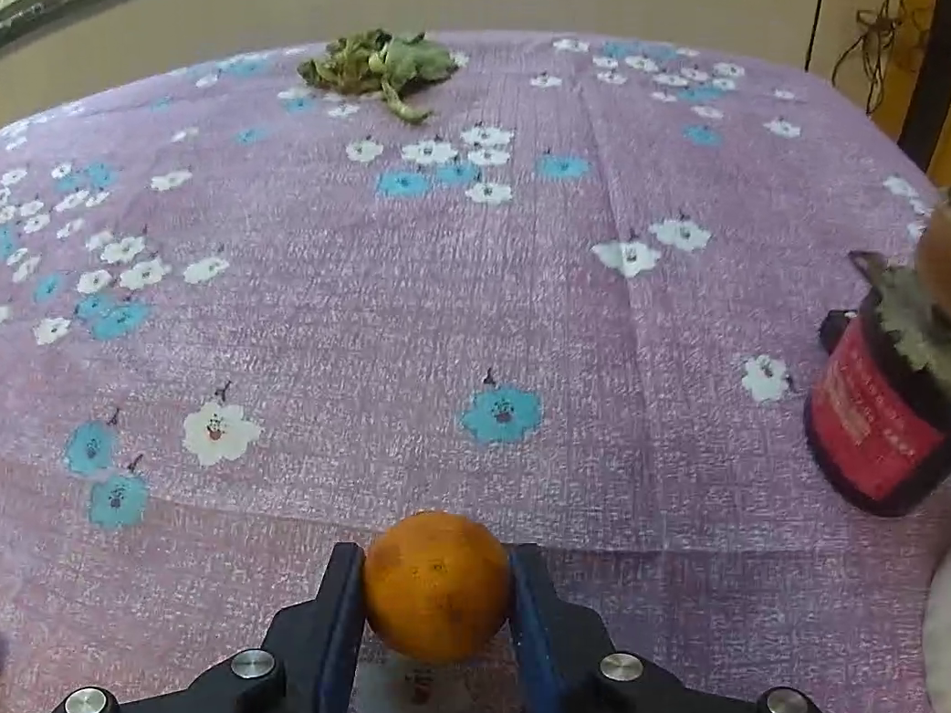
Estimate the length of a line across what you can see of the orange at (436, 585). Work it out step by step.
Real span ≈ 3.2 cm
Edge pixels: (436, 511), (436, 663)
Apparent span = 663 - 511 = 152 px
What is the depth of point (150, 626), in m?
0.131
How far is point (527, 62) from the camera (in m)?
0.344
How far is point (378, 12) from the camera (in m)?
0.872
